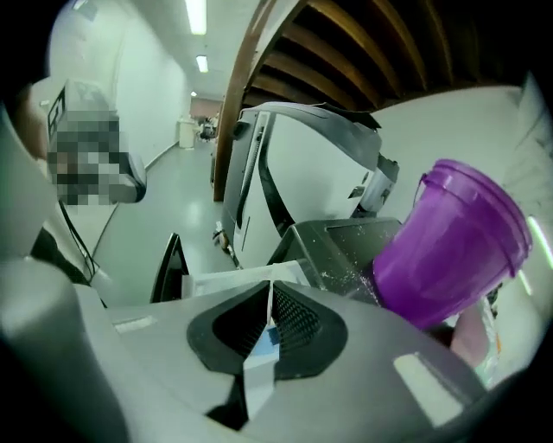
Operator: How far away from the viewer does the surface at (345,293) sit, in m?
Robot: 0.116
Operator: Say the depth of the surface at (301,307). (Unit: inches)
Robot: 2.7
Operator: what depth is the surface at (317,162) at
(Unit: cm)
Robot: 34.2
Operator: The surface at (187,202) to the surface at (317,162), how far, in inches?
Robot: 64.7
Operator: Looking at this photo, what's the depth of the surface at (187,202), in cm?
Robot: 144.8
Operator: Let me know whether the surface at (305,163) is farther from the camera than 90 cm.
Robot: nope
